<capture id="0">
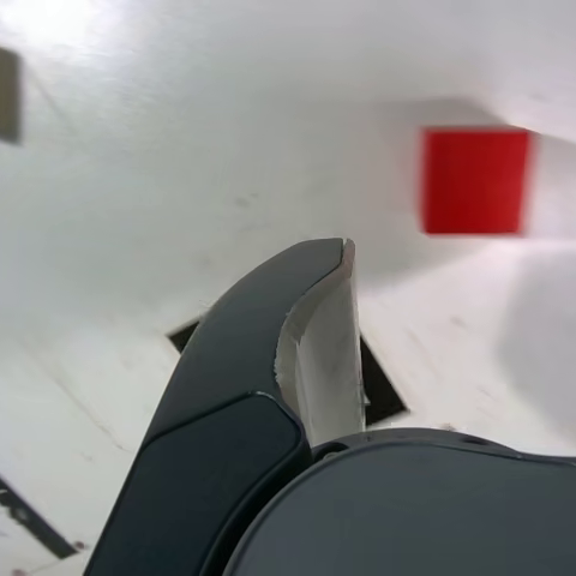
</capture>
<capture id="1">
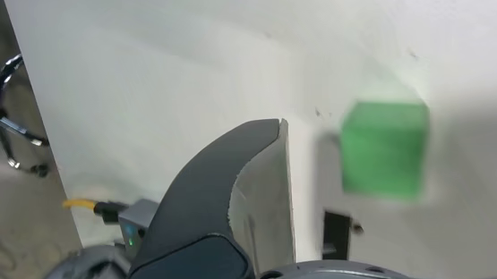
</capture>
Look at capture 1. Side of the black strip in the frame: right.
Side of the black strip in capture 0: left.
